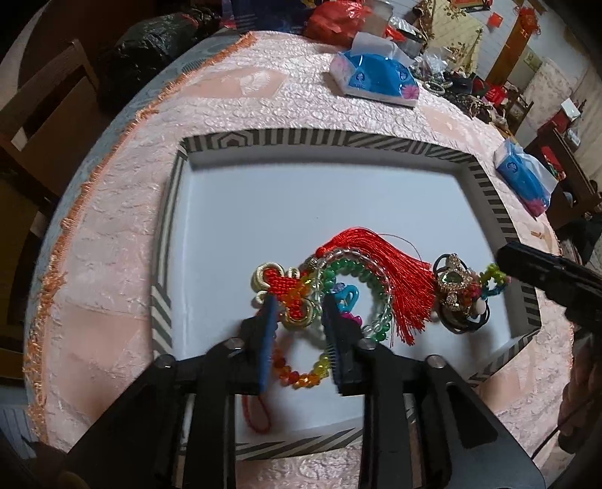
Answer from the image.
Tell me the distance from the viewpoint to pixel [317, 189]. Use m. 0.196 metres
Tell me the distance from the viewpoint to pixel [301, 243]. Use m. 0.173 metres
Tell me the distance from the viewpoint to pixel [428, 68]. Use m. 0.381 metres
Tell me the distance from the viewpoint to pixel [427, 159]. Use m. 0.224 metres
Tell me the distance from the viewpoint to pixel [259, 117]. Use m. 0.238 metres
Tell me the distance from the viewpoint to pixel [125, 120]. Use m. 0.225 metres
